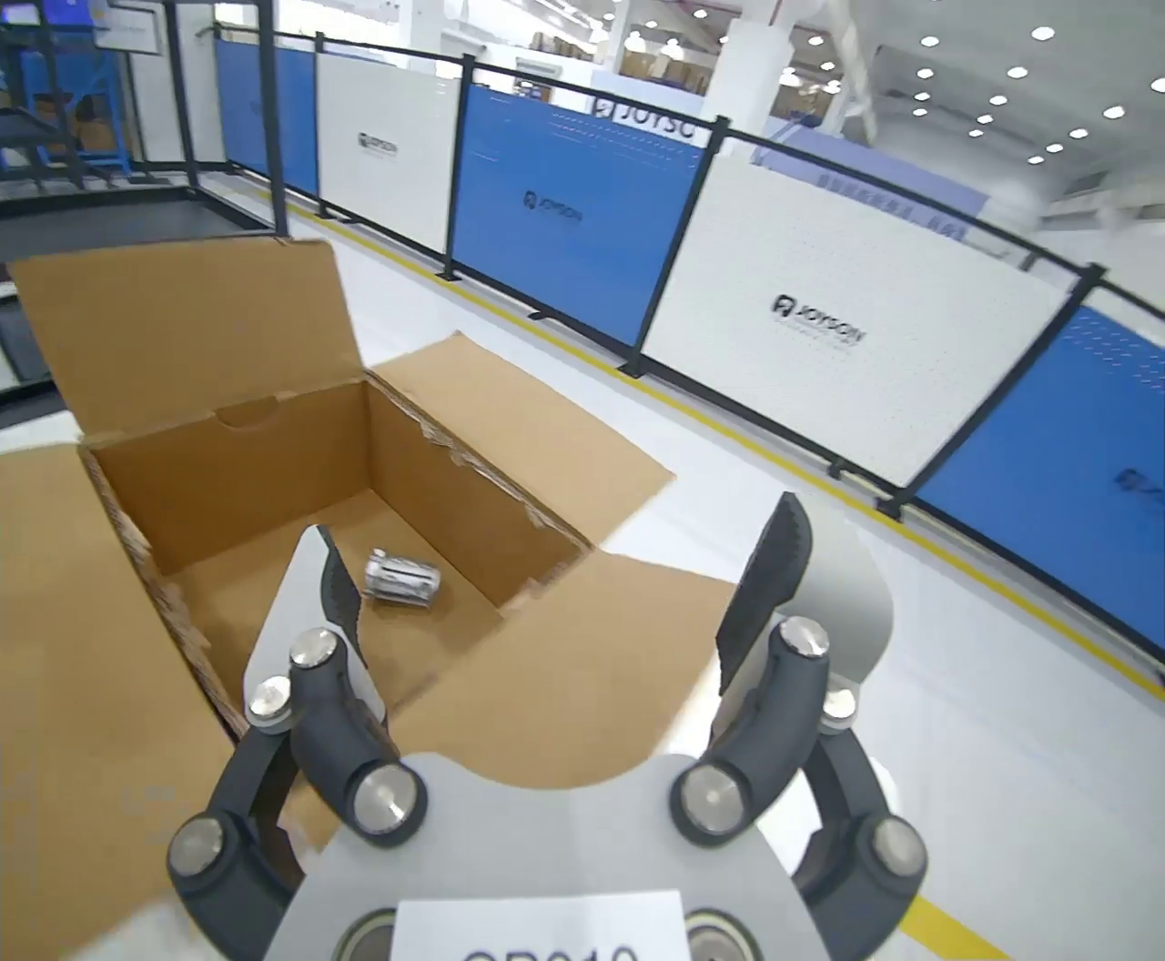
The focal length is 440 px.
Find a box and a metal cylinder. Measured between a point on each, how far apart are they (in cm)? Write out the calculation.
Box: at (228, 455), depth ≈ 37.9 cm
Metal cylinder: at (402, 577), depth ≈ 39.9 cm
Gap in the image plane ≈ 18.5 cm
Depth gap = 39.9 − 37.9 = 2.0 cm
Distance = √(gap in the image plane² + depth gap²) = √(18.5² + 2.0²) = 18.6 cm
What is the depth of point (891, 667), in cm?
128.0
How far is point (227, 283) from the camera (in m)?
0.336
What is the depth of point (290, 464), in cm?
43.4
